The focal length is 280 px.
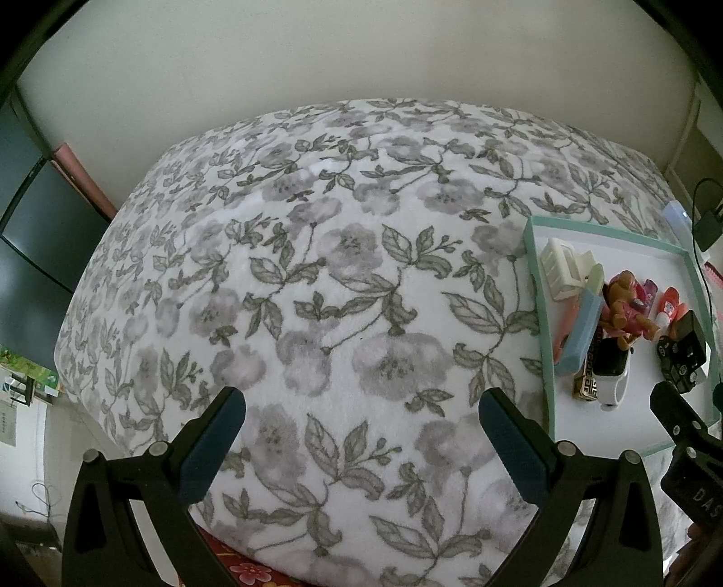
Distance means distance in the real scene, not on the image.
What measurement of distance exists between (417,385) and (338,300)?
0.100 m

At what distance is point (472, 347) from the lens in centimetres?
20.8

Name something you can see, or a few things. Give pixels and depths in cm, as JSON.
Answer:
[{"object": "tray", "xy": [540, 289], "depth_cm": 19.2}, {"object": "flowery blanket", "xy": [316, 280], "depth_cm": 25.9}]

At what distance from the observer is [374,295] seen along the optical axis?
0.242 meters

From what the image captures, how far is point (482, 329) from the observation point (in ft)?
0.695

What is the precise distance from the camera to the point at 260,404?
0.715 ft

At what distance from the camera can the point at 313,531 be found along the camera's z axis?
165mm

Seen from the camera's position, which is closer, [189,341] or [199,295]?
[189,341]

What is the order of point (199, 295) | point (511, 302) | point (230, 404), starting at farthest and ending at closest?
point (199, 295)
point (511, 302)
point (230, 404)

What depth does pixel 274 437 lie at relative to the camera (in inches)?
8.01

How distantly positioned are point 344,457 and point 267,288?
174mm

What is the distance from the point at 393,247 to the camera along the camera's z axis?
10.22 inches

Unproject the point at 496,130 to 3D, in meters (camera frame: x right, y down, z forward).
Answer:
(0.208, -0.275, 0.320)

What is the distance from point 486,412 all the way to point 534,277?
163mm

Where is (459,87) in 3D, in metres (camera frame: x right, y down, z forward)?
(0.186, -0.417, 0.371)

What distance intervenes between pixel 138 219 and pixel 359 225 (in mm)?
491

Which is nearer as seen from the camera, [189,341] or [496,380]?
[496,380]

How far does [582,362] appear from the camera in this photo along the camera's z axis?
0.147 metres
